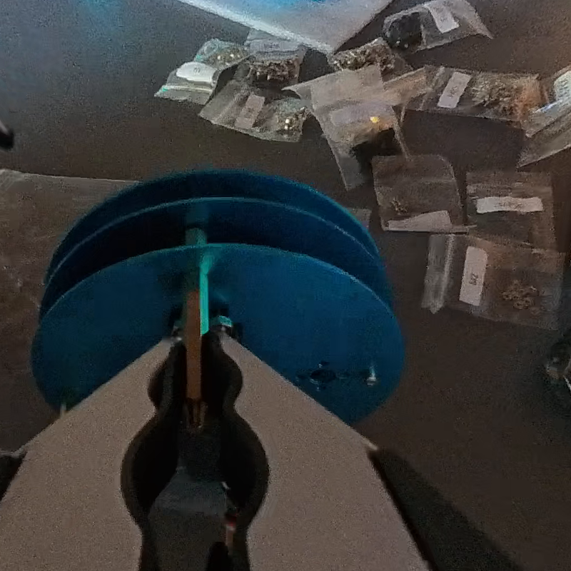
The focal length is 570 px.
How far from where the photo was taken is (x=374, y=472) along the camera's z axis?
0.293ft

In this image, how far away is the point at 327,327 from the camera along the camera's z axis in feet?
0.55

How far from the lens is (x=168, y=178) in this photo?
0.17 m

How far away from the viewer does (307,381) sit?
178mm

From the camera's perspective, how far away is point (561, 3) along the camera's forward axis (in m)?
0.43

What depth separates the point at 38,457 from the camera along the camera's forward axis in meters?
0.09

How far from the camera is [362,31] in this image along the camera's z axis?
0.41 meters

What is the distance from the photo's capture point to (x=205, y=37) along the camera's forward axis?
0.41m
